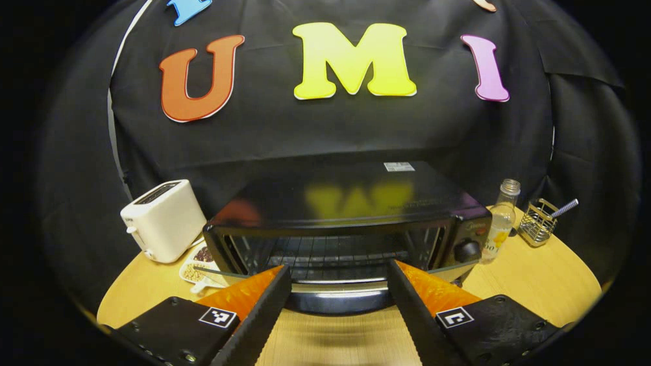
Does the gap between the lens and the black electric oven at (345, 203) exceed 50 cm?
No
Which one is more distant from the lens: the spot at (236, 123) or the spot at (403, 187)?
spot at (236, 123)
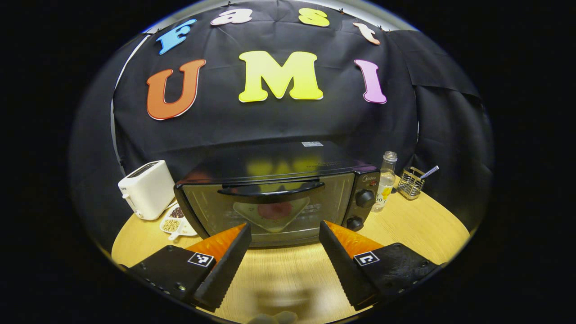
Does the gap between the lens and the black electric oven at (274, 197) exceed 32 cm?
No
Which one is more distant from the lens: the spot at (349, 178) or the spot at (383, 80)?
spot at (383, 80)
